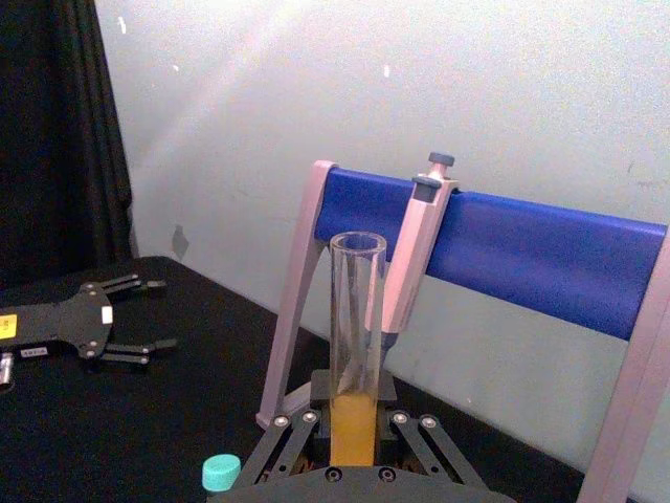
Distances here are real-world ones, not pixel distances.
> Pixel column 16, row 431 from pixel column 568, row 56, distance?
61.5 cm.
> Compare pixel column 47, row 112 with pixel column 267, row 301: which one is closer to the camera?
Pixel column 267, row 301.
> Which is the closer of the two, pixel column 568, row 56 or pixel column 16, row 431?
Pixel column 568, row 56.
